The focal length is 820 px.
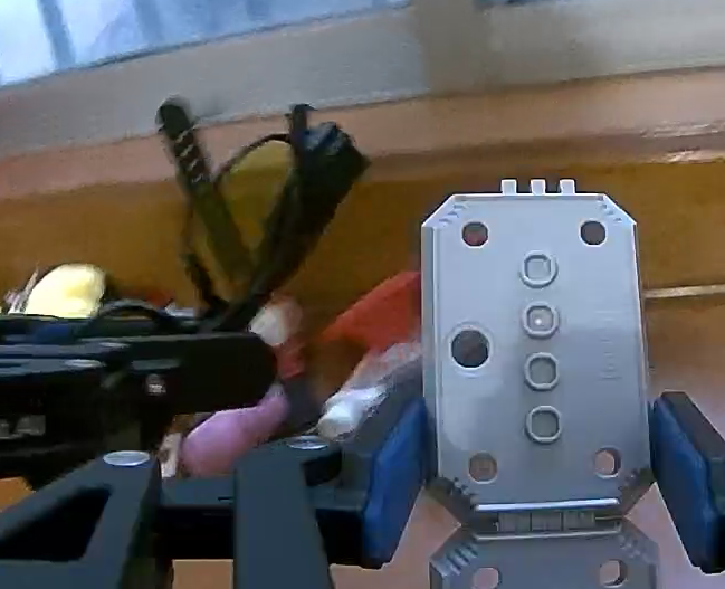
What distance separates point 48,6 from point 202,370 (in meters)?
0.728

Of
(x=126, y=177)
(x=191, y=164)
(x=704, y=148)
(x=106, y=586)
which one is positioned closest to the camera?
(x=106, y=586)

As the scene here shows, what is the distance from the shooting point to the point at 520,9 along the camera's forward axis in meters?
0.481

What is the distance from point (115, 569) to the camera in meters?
0.072

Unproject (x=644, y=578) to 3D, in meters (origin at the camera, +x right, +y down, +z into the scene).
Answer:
(0.041, 0.045, 0.119)

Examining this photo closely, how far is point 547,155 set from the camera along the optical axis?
420 mm

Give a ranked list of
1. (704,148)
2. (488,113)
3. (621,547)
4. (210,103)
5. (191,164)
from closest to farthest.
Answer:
(621,547) → (704,148) → (191,164) → (488,113) → (210,103)

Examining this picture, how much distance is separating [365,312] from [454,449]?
30.4 centimetres

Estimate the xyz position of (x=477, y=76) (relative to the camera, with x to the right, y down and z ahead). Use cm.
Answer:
(7.1, -13.7, 51.0)

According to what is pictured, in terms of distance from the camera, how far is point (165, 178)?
522 millimetres

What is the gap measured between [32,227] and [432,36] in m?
0.313

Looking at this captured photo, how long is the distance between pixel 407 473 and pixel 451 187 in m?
0.336

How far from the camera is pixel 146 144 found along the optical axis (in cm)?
60.7

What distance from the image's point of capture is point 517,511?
0.407 feet

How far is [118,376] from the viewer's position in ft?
0.510

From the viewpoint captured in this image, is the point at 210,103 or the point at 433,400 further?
the point at 210,103

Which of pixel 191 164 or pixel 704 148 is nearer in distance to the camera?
pixel 704 148

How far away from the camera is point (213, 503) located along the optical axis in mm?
91

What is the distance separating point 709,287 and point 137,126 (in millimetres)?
473

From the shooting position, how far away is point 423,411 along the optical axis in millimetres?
130

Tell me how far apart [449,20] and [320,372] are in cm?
22.8

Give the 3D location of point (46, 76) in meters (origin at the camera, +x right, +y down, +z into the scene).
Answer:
(-0.293, -0.185, 0.700)

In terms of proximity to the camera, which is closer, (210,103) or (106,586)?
(106,586)
